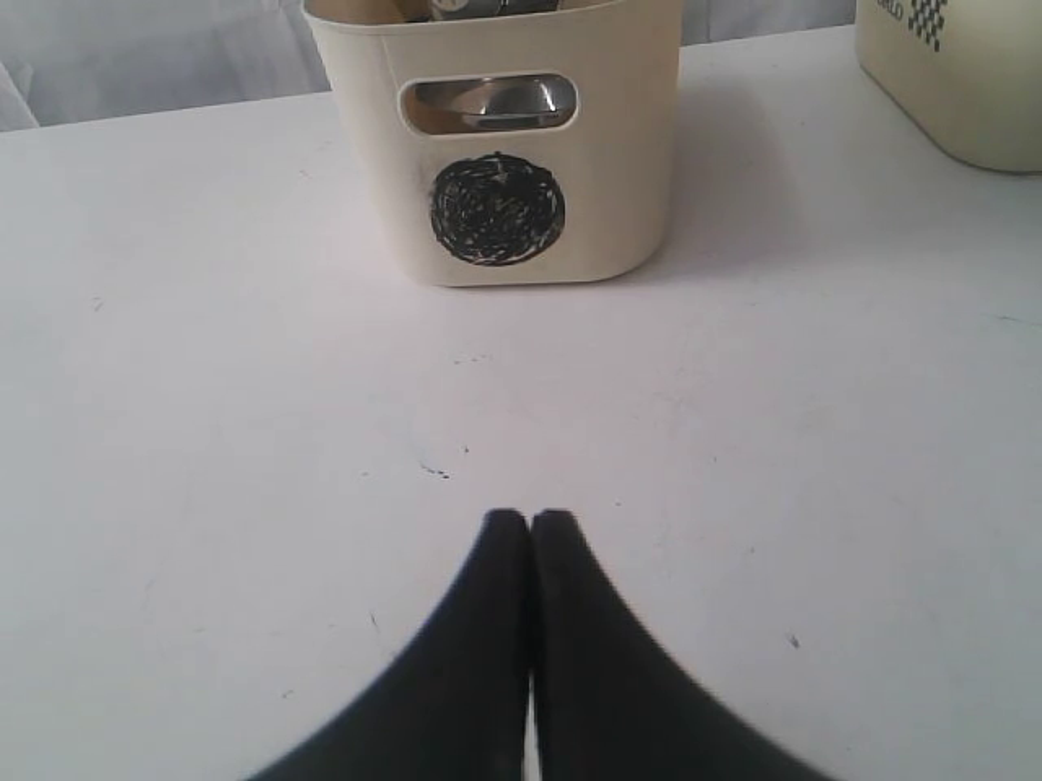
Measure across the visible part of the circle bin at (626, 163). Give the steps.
Physical size ≈ 15.3 cm
Opposite edges: (359, 143), (673, 143)
Apparent size = 673 - 359 = 314 px
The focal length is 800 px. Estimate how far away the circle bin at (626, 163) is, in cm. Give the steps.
Depth = focal length · physical size / apparent size = 800 · 15.3 / 314 = 39.0 cm
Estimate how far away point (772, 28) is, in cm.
72.1
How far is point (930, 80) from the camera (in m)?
0.489
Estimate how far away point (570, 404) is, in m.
0.356
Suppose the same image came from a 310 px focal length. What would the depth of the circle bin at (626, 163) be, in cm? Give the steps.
Depth = focal length · physical size / apparent size = 310 · 15.3 / 314 = 15.1 cm
